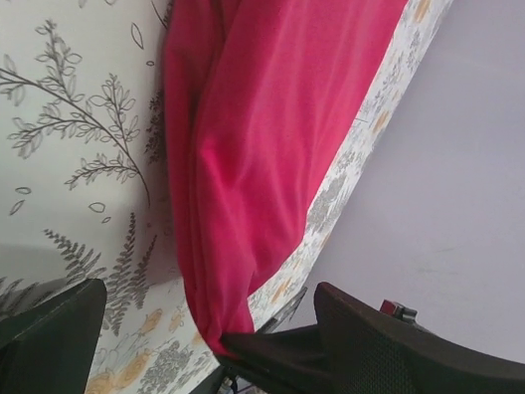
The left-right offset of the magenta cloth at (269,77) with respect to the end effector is 2.5 centimeters to the right.
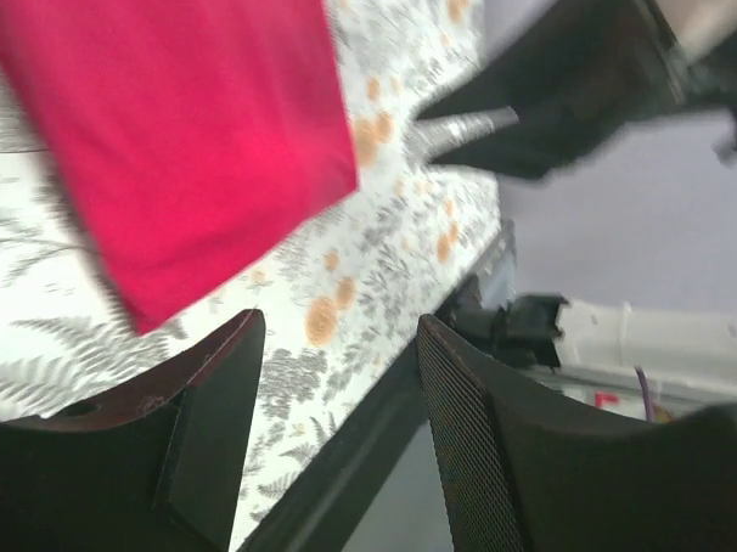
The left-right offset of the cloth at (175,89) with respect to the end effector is 8.8 centimeters to the left.
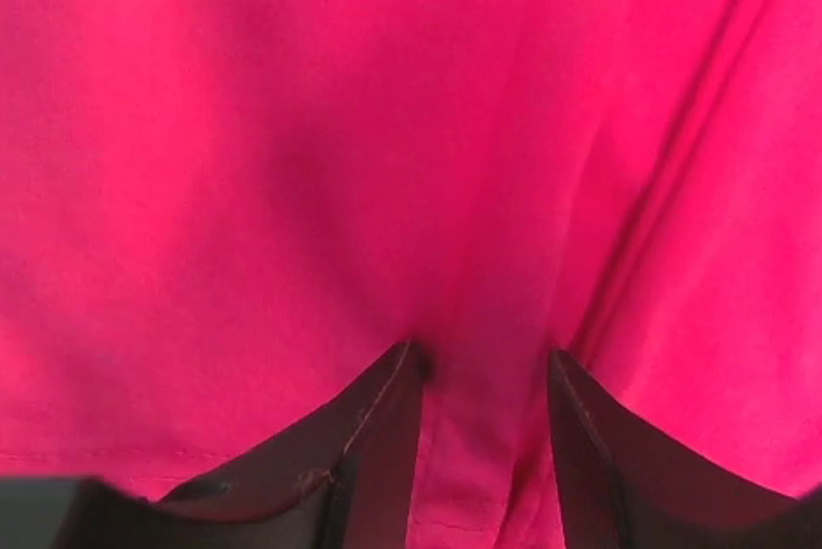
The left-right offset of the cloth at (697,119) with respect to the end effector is 3.9 centimeters to the right.
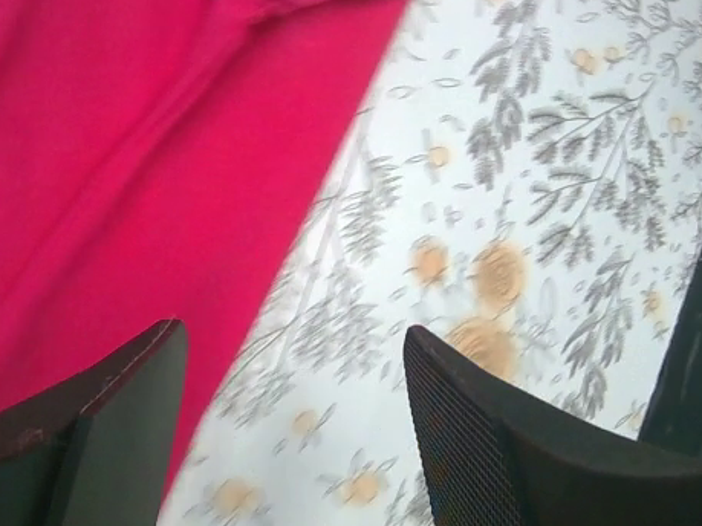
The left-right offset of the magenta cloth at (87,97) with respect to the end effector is 7.6 centimeters to the left.
